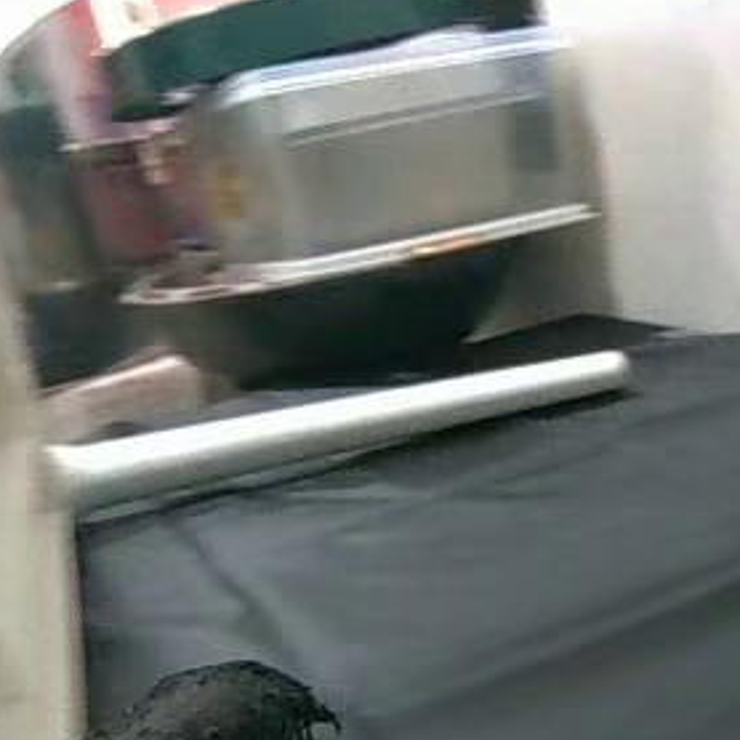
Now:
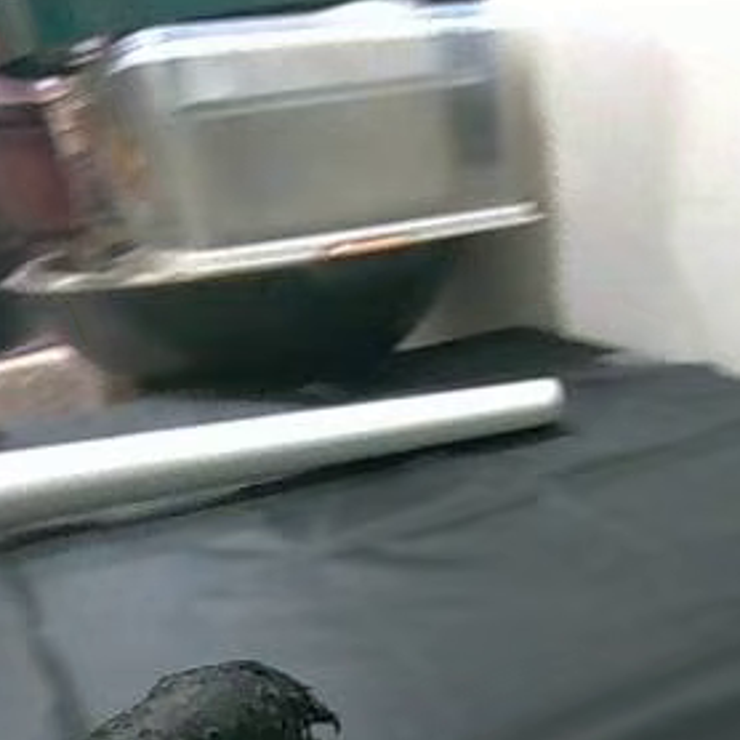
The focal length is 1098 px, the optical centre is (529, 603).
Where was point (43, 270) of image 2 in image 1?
[152, 287]
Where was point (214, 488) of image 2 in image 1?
[333, 455]
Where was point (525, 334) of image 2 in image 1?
[587, 319]
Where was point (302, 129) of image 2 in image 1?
[382, 148]
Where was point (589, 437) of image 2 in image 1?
[652, 398]
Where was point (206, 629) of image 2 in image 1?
[351, 554]
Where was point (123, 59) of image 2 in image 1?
[229, 98]
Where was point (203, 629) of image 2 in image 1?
[349, 554]
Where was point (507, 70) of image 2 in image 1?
[559, 86]
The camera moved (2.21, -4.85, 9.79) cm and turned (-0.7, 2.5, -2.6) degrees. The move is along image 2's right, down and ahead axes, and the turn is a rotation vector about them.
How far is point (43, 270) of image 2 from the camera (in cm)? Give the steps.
In image 1: (152, 287)
Lens distortion: small
With the camera's turn undone = (152, 287) rotated by (0.7, -2.5, 2.6) degrees = (112, 249)
Shift in x = 112 - 43 = 69 px
Pixels from centre = 112 - 529 = -417 px
Depth = (focal length · move right - pixels from centre · move ahead) / shift = (1098 · 2.21 - (-417) · 9.79) / 69 = (2426.58 - (-4082.43)) / 69 = 6509.01 / 69 = 94.3 cm
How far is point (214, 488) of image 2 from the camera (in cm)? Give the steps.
In image 1: (333, 455)
Lens distortion: small
With the camera's turn undone = (333, 455) rotated by (0.7, -2.5, 2.6) degrees = (290, 430)
Shift in x = 290 - 214 = 76 px
Pixels from centre = 290 - 529 = -239 px
Depth = (focal length · move right - pixels from centre · move ahead) / shift = (1098 · 2.21 - (-239) · 9.79) / 76 = (2426.58 - (-2339.81)) / 76 = 4766.39 / 76 = 62.7 cm
